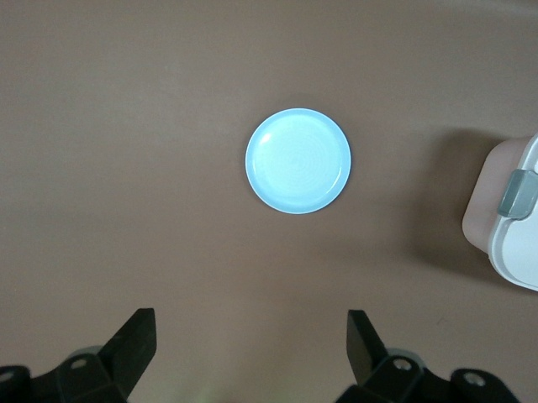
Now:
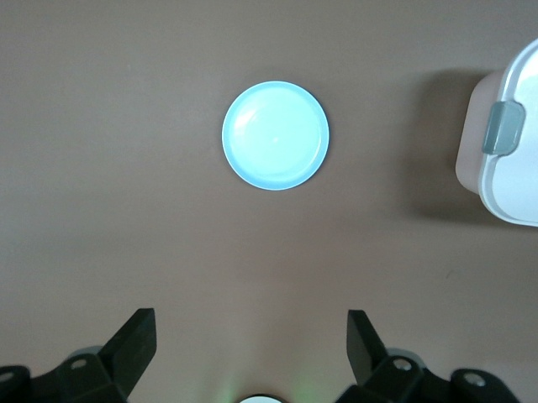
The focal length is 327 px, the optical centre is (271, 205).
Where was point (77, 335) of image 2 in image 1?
[55, 326]
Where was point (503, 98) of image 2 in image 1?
[523, 167]
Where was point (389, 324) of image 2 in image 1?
hidden
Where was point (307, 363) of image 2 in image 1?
[287, 389]
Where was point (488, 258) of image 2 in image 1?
[479, 311]
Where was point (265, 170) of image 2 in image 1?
[281, 191]
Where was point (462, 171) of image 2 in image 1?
[470, 226]
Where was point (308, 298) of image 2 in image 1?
[300, 324]
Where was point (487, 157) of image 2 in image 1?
[501, 218]
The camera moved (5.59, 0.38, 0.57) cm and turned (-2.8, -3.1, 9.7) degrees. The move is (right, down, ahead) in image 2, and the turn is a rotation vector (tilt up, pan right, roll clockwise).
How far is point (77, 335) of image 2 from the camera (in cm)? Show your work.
In image 1: (55, 326)
Lens distortion: small
Without the rotation = (55, 326) rotated by (2.8, 3.1, -9.7) degrees = (104, 336)
Disparity in x = 104 - 77 = 27 px
Pixels from centre = 104 - 271 = -167 px
Depth = (focal length * move right - pixels from centre * move ahead) / disparity = (327 * 5.59 - (-167) * 0.57) / 27 = (1827.93 - (-95.19)) / 27 = 1923.12 / 27 = 71.2 cm
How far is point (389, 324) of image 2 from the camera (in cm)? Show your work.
In image 1: hidden, so can't triangulate
Depth: about 64.3 cm
